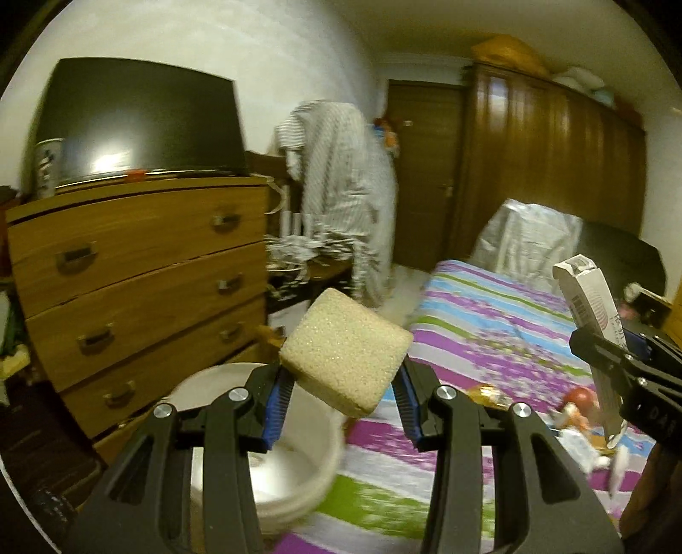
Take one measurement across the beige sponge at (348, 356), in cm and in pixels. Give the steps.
Actual span ≈ 4.0 cm
Opposite edges: (297, 325), (391, 382)
Apparent span = √((391 − 297)² + (382 − 325)²) = 110 px
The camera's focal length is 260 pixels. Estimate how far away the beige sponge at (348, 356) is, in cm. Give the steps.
Depth = focal length × actual span ÷ apparent span = 260 × 4.0 ÷ 110 = 9.5 cm
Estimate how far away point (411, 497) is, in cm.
21.4
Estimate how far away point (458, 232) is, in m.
1.97
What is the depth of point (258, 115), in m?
1.05
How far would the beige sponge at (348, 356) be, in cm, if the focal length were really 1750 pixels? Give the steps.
Depth = focal length × actual span ÷ apparent span = 1750 × 4.0 ÷ 110 = 63.6 cm
